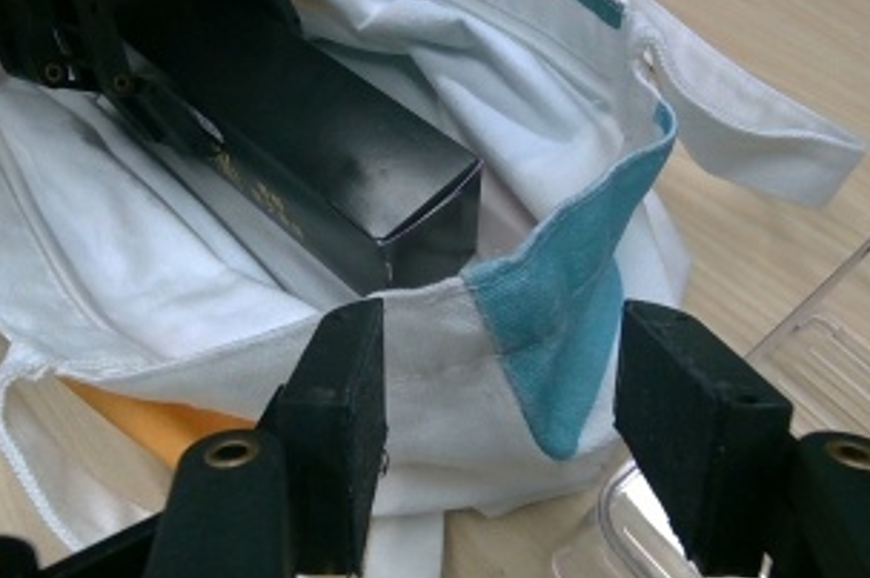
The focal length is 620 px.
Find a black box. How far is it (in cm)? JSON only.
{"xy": [353, 173], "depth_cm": 20.5}
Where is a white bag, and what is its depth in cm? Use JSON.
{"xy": [530, 55], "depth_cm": 23.6}
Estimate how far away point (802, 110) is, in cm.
25.8
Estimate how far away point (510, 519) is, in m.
0.202
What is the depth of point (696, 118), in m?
0.179
